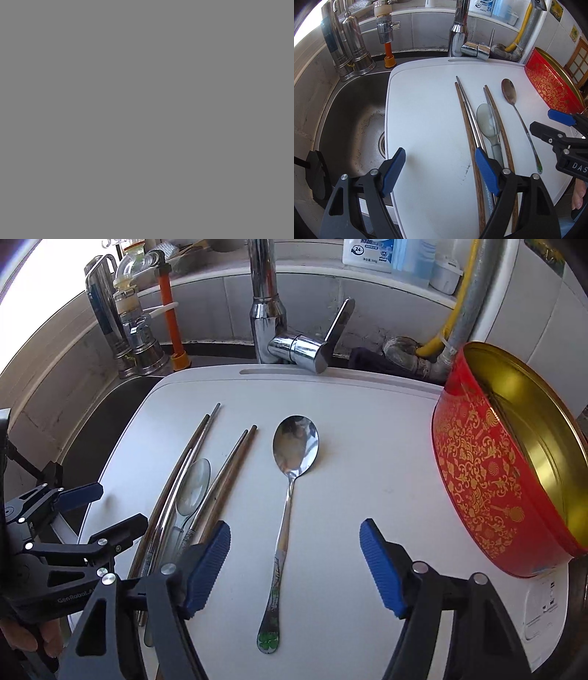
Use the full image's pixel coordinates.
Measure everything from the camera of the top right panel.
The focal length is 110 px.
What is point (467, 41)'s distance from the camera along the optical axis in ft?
0.714

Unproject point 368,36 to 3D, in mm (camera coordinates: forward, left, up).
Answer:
(249, 248, 290)

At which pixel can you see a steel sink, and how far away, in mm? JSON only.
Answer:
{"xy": [354, 114], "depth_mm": 316}

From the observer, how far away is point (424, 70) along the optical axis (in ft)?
0.675

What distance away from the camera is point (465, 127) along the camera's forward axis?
14.7 cm

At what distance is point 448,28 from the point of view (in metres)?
0.269

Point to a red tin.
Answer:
[551, 82]

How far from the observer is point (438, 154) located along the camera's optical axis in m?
0.129

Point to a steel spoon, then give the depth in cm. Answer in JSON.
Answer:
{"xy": [509, 91], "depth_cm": 17.1}

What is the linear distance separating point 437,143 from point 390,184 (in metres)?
0.076

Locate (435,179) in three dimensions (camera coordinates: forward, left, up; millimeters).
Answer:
(114, 5, -67)

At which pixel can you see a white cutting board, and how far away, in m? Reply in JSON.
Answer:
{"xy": [426, 114], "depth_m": 0.156}

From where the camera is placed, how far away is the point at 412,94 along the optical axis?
173 mm

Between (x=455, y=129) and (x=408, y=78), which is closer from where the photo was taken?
(x=455, y=129)

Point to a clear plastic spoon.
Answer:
(487, 119)

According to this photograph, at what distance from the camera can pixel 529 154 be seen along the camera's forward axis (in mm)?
128

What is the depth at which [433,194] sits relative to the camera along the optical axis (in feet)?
0.345

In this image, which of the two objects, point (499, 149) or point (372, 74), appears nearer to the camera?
point (499, 149)

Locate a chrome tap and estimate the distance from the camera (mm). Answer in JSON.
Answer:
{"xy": [459, 37], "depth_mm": 202}

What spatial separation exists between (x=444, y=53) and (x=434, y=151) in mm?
336

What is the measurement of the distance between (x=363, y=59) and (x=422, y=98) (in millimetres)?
241

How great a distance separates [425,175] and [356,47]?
0.339 metres

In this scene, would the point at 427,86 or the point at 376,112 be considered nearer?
the point at 427,86
